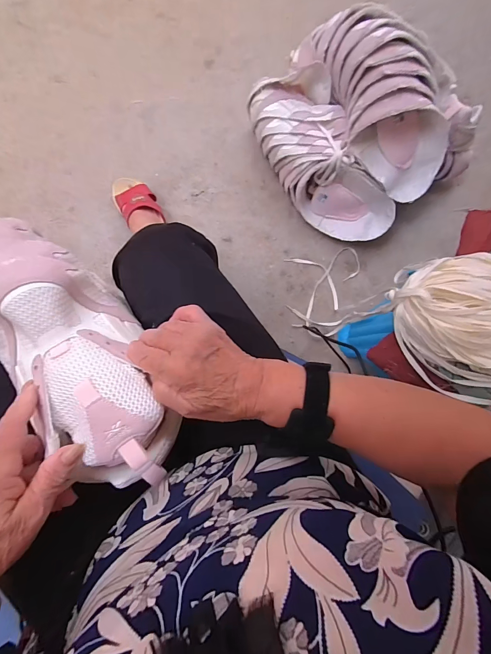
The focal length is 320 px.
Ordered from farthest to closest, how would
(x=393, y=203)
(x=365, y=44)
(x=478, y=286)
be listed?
(x=393, y=203)
(x=365, y=44)
(x=478, y=286)

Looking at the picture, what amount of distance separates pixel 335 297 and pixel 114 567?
668mm

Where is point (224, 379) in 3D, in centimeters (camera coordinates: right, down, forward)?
(-1.7, 4.2, 26.2)

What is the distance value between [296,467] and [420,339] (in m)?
0.29

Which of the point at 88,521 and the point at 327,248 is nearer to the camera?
the point at 88,521

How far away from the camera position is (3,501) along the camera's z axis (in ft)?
0.73

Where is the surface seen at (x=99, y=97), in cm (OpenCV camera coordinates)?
(-36.1, -56.7, 79.7)

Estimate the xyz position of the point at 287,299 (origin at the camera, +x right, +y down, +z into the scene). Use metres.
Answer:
(0.102, -0.067, 0.783)

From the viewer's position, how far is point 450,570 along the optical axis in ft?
0.53

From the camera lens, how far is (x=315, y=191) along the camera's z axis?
2.417 ft

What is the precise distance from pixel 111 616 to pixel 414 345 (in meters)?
0.47

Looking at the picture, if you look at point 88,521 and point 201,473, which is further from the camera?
point 88,521

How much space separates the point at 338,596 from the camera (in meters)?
0.18

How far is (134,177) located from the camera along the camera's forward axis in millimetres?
782

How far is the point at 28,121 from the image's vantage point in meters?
0.77

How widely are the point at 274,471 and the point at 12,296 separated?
27.0 cm

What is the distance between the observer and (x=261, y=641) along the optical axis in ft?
0.55

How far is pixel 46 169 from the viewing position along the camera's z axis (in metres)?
0.78

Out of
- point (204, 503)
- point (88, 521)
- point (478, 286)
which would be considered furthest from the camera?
point (478, 286)

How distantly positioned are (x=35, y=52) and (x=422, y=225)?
1.05m

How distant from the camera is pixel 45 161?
78.3 centimetres

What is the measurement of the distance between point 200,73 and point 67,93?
329 millimetres

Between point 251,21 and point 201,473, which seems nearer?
point 201,473
